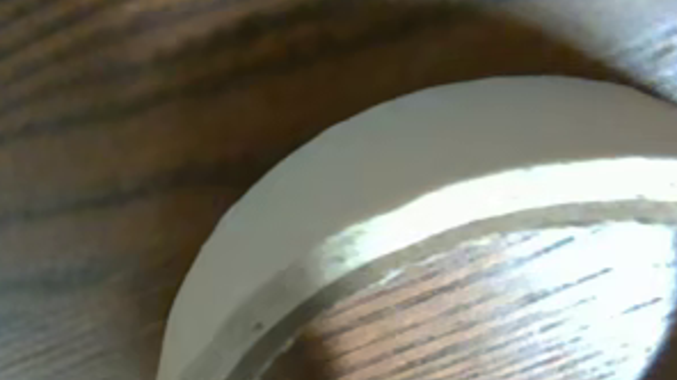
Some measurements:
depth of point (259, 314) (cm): 7
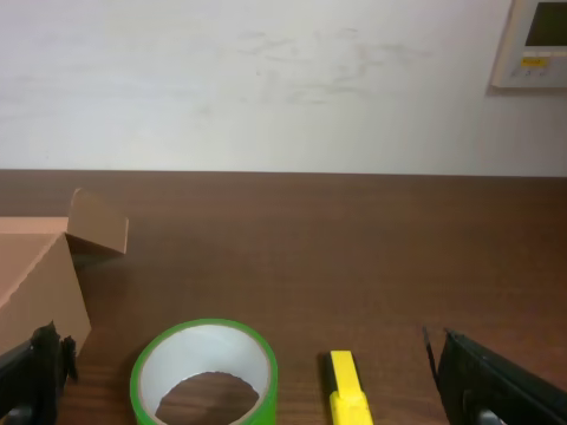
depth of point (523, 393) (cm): 7
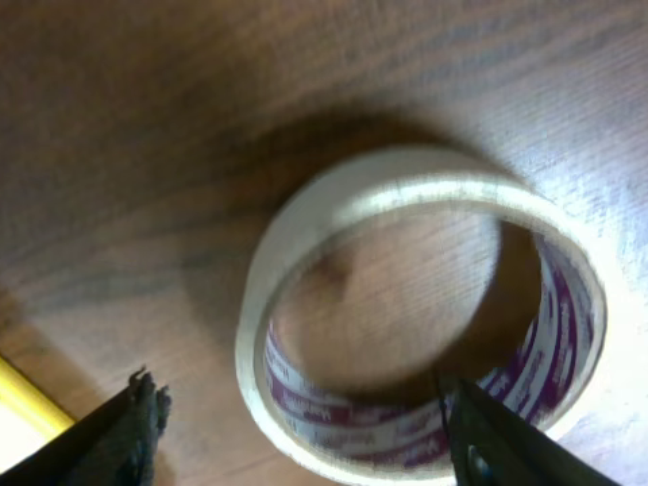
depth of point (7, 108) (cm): 10
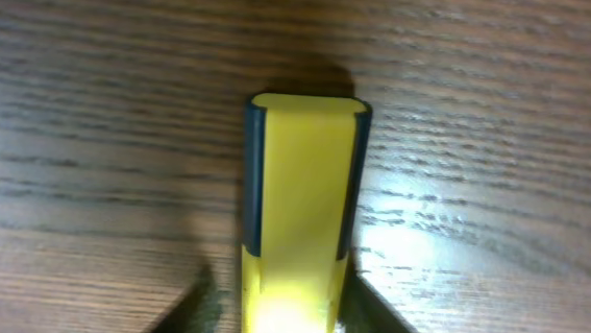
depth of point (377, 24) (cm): 7
